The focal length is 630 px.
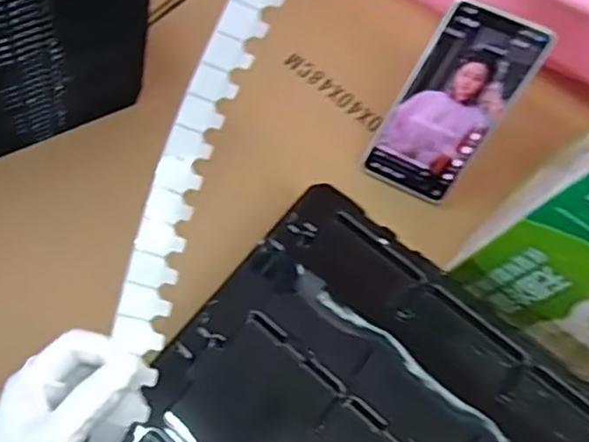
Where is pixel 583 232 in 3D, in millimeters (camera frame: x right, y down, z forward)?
(166, 5, 440)

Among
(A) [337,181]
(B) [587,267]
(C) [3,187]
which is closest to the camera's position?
(B) [587,267]

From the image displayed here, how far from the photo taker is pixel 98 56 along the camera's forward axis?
46.9 centimetres

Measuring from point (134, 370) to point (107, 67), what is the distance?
25.9 centimetres

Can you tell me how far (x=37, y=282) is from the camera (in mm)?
567

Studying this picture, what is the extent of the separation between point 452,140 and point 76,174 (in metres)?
0.33

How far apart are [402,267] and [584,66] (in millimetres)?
279

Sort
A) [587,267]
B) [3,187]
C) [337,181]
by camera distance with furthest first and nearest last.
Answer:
1. [337,181]
2. [3,187]
3. [587,267]

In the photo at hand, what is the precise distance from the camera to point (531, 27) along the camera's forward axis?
1.713 ft

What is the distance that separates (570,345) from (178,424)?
29.5cm

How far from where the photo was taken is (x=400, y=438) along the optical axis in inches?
18.00

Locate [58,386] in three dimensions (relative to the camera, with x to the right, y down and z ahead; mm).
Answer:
(-133, 93, 341)

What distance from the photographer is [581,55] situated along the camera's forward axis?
0.63 m

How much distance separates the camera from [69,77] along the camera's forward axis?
476mm

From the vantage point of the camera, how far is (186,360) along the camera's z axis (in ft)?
1.41

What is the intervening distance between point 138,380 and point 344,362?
0.16 m

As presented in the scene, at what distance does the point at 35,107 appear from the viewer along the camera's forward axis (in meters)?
0.48

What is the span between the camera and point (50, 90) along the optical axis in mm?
477

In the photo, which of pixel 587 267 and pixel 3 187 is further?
pixel 3 187

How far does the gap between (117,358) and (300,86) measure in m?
0.36

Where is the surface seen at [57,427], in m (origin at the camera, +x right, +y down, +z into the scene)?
(-0.125, 0.109, 0.322)

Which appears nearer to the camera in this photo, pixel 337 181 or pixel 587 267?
pixel 587 267
